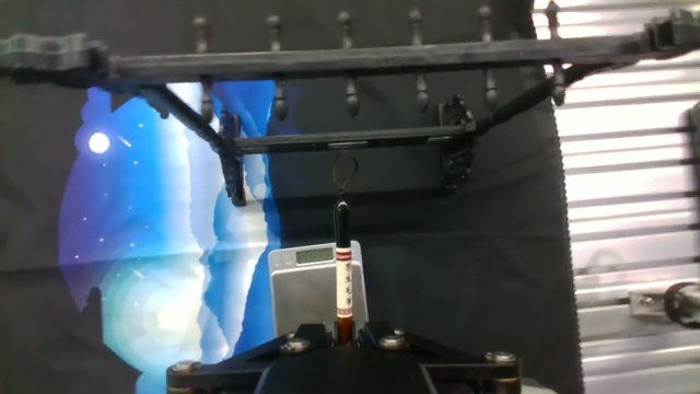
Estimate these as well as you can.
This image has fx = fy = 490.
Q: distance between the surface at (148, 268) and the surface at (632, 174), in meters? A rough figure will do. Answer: About 0.59 meters.
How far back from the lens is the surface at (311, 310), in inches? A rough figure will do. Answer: About 22 inches.
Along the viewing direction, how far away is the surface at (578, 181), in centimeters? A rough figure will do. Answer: About 60 centimeters.
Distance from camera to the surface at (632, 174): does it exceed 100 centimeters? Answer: No.
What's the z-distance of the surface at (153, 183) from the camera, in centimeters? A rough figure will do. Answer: About 57 centimeters.
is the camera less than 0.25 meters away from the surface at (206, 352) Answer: No.
